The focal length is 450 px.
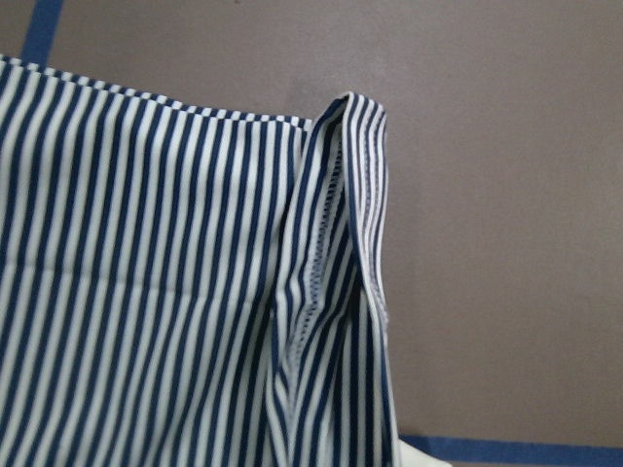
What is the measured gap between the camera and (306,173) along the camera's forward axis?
0.612 ft

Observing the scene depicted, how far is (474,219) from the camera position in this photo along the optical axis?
22.2 cm

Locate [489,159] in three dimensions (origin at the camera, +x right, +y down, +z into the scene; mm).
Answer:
(90, -37, 230)

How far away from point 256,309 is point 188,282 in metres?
0.028

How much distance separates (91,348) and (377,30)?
193 mm

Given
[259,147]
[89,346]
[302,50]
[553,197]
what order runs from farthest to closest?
[553,197] → [302,50] → [259,147] → [89,346]

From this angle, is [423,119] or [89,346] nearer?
[89,346]

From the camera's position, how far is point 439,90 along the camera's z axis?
0.230 m

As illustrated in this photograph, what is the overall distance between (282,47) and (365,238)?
3.99 inches

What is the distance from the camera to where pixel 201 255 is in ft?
0.572

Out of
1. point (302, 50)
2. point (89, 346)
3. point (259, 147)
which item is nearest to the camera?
point (89, 346)

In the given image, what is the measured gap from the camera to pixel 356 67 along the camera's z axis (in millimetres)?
219

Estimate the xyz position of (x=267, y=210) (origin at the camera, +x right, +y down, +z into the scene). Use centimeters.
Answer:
(-1.8, -0.9, 18.2)

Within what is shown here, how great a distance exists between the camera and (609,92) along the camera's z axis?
0.860ft

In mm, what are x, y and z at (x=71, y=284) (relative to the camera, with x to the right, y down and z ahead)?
(-88, 19, 164)

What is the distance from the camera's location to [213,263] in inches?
6.88

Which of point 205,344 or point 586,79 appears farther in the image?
point 586,79

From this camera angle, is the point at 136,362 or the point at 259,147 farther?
the point at 259,147

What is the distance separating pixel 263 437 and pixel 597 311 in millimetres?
180

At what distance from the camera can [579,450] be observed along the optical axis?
0.214 m

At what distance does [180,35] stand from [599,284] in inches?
9.45

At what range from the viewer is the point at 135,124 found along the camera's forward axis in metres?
0.175
